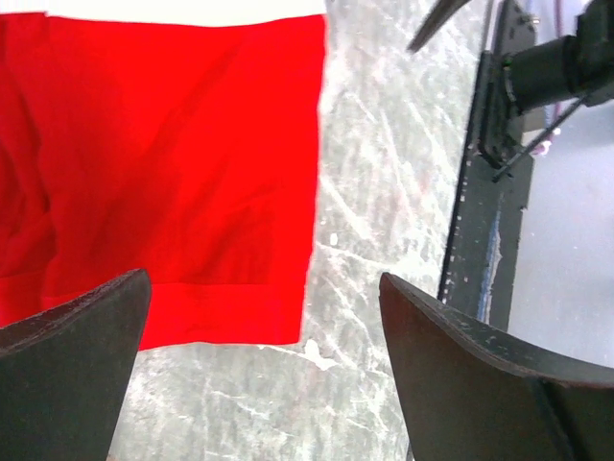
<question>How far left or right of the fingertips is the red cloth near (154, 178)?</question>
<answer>Approximately 0.060 m to the left.</answer>
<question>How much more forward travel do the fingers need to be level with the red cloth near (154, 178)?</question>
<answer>The red cloth near (154, 178): 0.078 m.</answer>
